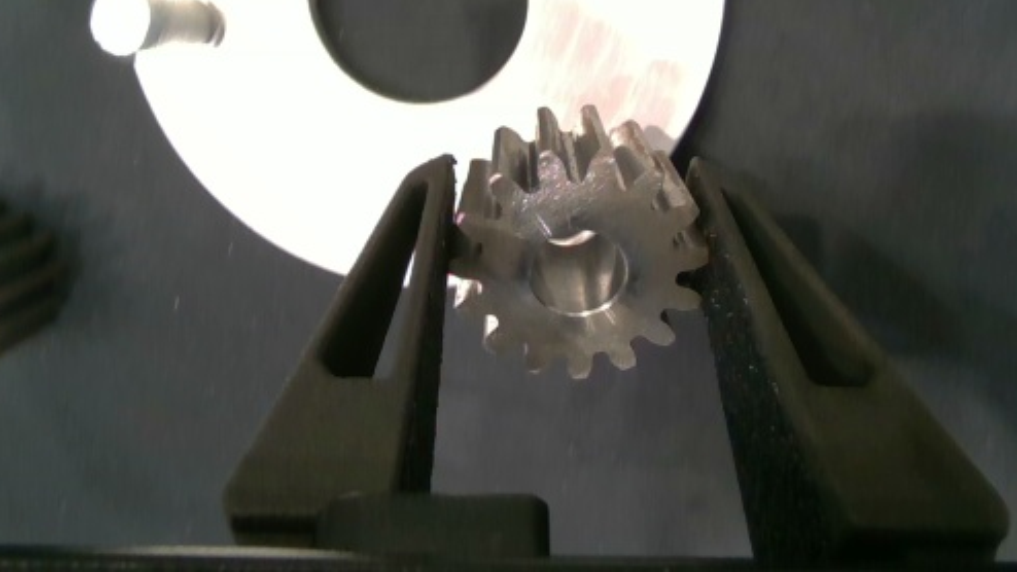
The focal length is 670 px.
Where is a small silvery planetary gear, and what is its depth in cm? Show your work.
Location: (575, 293)
Endpoints: (571, 375), (592, 108)
Size in pixels = sqrt((592 - 571)^2 + (375 - 108)^2) = 268 px
Actual size ≈ 4.7 cm
Distance from the camera = focal length * actual size / size in pixels = 670 * 4.7 / 268 = 11.8 cm
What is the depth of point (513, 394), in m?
0.18
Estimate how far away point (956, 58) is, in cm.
15.7
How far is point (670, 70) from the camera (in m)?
0.15
